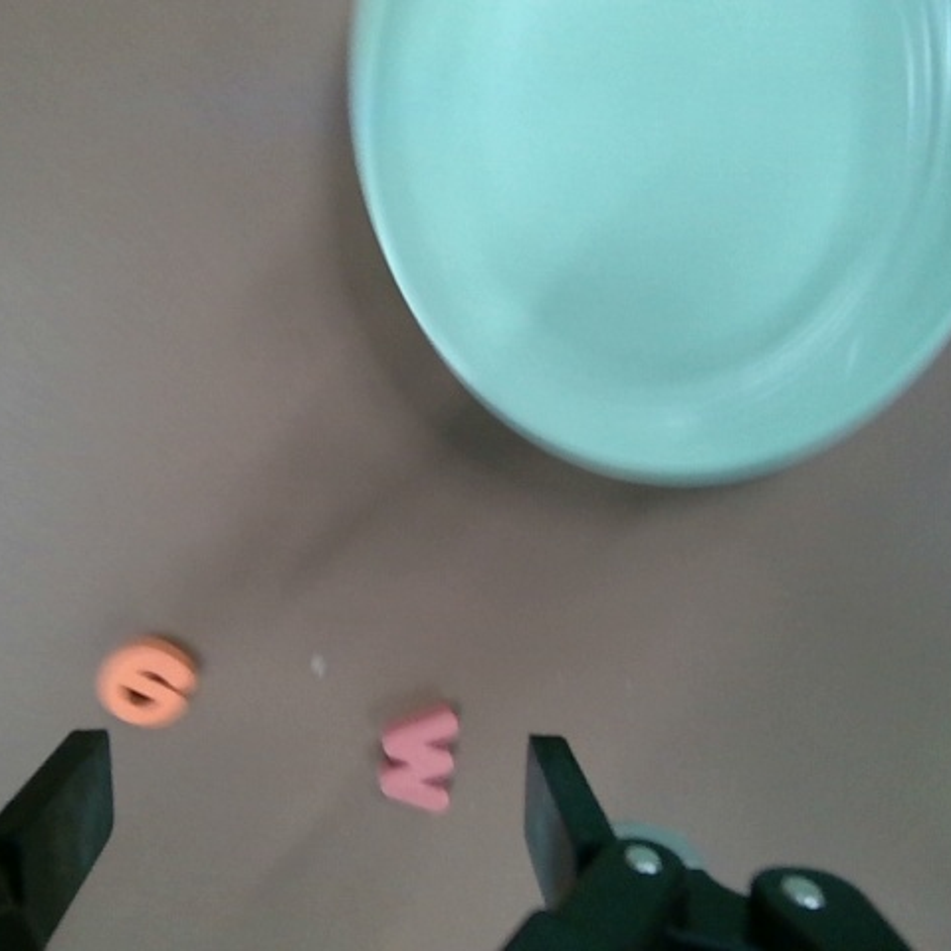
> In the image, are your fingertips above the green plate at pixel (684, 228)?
no
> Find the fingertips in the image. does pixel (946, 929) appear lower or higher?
lower
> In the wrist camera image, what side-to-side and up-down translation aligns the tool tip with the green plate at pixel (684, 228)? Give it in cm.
right by 10.6 centimetres / up by 12.7 centimetres
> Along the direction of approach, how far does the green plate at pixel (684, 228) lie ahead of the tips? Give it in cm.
roughly 8.4 centimetres
